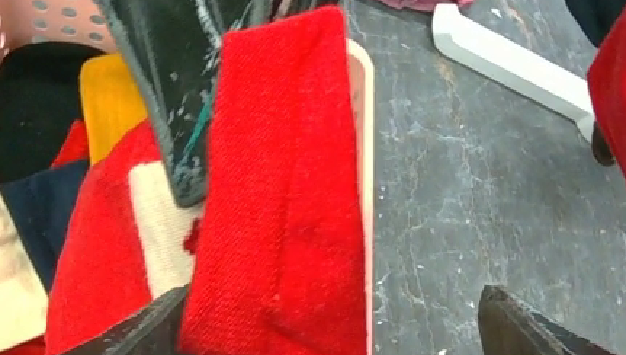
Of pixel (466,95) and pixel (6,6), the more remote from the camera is pixel (466,95).
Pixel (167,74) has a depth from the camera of 15.7 centimetres.
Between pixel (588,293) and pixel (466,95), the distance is 18.8 centimetres.
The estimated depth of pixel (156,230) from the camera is 16.2 centimetres.
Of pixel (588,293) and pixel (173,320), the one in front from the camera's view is pixel (173,320).
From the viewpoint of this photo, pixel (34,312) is 29.9 centimetres away.
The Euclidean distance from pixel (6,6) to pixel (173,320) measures 28.0 centimetres.
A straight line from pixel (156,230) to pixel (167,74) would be 3.9 centimetres long.
